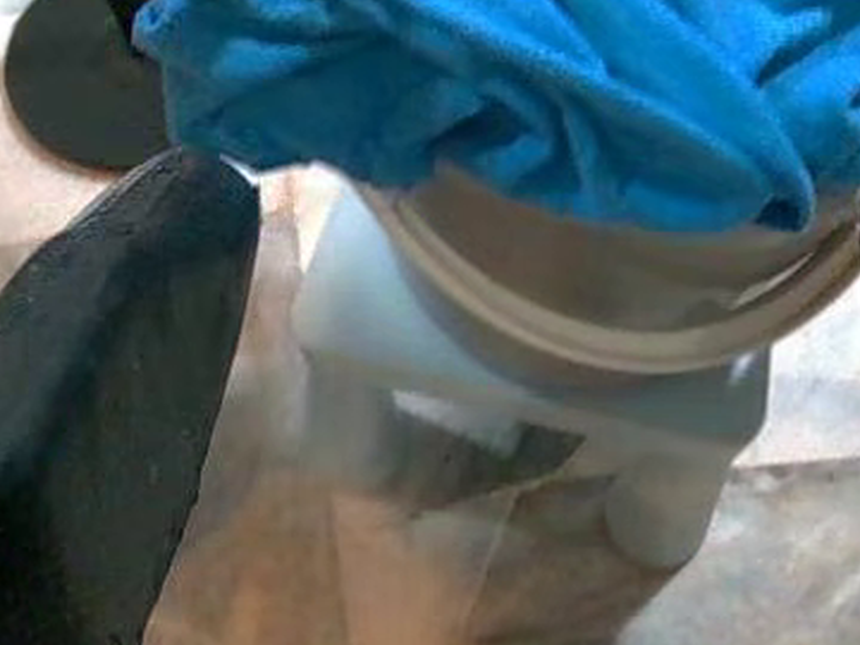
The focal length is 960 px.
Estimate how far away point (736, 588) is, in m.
0.788
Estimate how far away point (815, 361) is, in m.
0.881
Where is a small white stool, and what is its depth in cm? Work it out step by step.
Location: (369, 335)
Edges: (294, 317), (723, 481)
Span in pixels = sqrt((723 - 294)^2 + (481 - 317)^2) = 459 px
Actual span ≈ 31.2 cm
Depth = focal length * actual span / span in pixels = 960 * 31.2 / 459 = 65.3 cm
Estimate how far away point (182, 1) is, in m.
0.310
